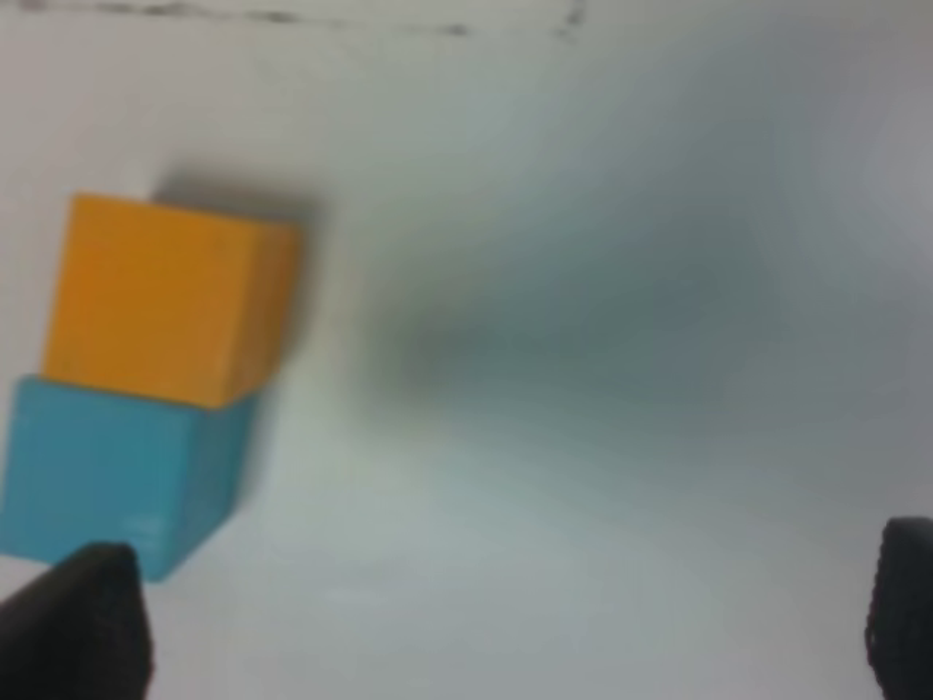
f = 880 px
is the small orange matte cube @ [172, 302] less than 0.03 m across
Answer yes or no.
Answer: no
in the photo, does the blue block @ [111, 467] have to go down or up to get to the small orange matte cube @ [172, 302]?
Answer: up
hey, quick one: which side does the small orange matte cube @ [172, 302] need to scoot toward to be centred horizontally in the picture?
Answer: right
right or left: to end up in the horizontal centre of the frame, which way does the blue block @ [111, 467] move?
Answer: right
